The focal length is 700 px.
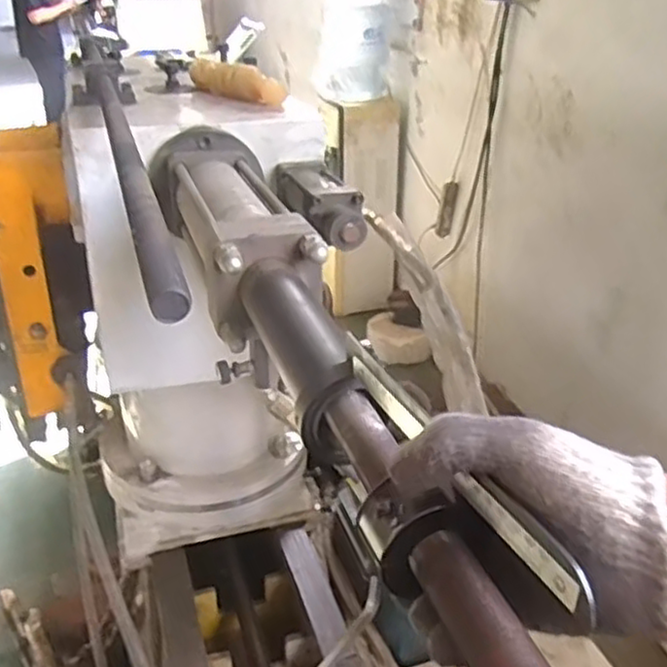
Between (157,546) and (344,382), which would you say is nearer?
(344,382)

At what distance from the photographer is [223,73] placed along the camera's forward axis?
1.140m

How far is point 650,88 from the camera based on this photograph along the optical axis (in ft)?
5.637

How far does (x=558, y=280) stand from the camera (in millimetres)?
2181

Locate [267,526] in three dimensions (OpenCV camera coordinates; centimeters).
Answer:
(-11.9, 35.1, 128.2)

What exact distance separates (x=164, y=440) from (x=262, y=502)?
0.210m

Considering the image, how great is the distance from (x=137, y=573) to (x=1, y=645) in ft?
1.843

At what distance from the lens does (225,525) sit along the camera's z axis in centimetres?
126.3

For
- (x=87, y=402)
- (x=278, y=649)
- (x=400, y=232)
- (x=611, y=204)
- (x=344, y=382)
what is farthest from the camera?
(x=611, y=204)

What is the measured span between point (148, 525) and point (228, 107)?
2.376ft

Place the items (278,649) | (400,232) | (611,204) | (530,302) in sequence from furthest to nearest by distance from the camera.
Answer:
1. (530,302)
2. (611,204)
3. (278,649)
4. (400,232)

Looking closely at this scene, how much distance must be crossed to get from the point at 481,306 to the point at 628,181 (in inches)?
32.32

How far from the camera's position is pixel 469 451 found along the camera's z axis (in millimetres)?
328

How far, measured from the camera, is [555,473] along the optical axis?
1.023ft

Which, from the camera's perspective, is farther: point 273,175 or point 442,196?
point 442,196

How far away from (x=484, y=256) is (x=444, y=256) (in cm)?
30.7

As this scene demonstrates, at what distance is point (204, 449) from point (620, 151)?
1.369 metres

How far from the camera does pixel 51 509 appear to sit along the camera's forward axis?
223.0cm

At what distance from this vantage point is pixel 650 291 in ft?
5.938

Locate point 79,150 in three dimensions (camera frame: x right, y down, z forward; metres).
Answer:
(-0.335, -0.242, 0.929)

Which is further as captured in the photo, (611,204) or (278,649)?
(611,204)

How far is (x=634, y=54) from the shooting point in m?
1.763

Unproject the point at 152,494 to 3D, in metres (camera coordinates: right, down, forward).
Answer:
(-0.318, 0.282, 1.236)
